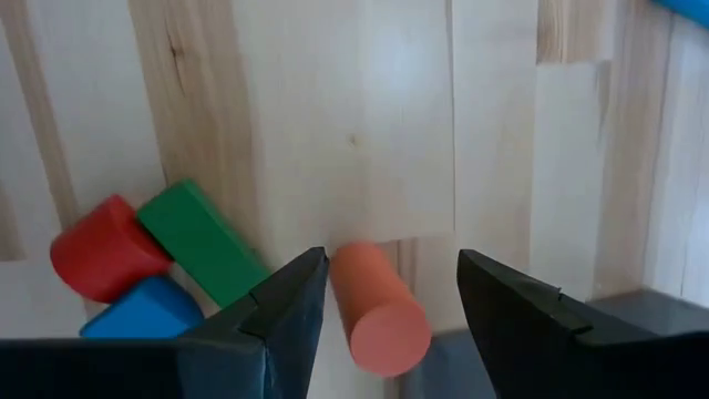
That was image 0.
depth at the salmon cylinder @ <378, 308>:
4.8 inches
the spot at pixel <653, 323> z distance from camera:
7.4 inches
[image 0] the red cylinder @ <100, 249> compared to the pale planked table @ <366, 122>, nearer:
the red cylinder
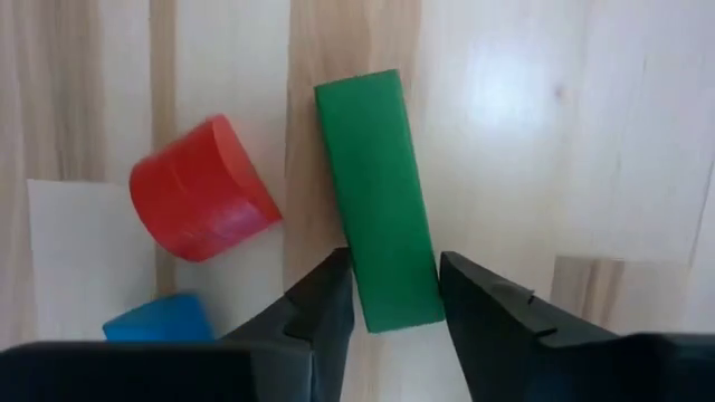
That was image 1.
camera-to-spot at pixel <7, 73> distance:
4.6 inches
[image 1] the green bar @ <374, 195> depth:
4.0 inches
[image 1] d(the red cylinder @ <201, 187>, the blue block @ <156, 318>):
1.7 inches
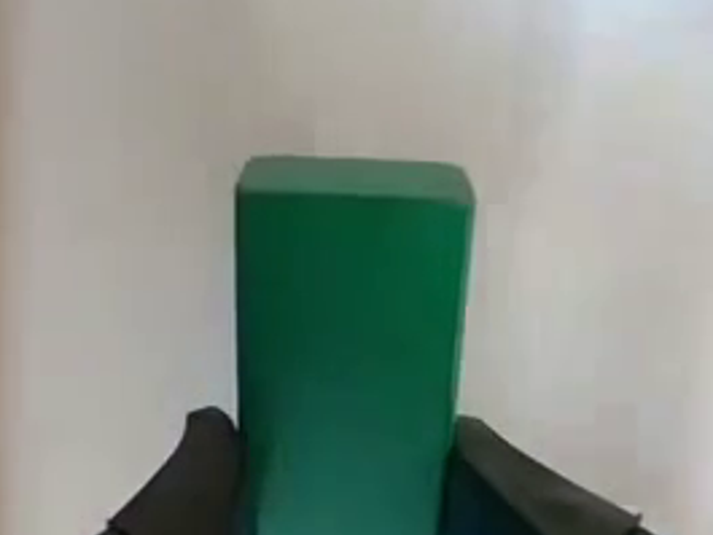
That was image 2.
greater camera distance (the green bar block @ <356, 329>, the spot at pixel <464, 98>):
the spot at pixel <464, 98>
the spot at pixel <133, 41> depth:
5.9 inches
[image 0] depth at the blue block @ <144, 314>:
5.5 inches
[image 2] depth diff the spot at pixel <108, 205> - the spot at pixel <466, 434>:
2.4 inches
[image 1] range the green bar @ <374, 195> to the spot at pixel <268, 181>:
1.5 inches
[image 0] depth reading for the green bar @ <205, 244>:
5.9 inches
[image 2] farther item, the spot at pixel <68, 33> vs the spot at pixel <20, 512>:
the spot at pixel <20, 512>
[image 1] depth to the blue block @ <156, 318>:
4.3 inches
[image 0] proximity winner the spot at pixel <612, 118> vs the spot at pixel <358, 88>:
the spot at pixel <358, 88>
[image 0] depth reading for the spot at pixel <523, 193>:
7.5 inches
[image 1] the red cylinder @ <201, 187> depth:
3.9 inches
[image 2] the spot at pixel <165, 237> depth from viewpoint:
6.4 inches
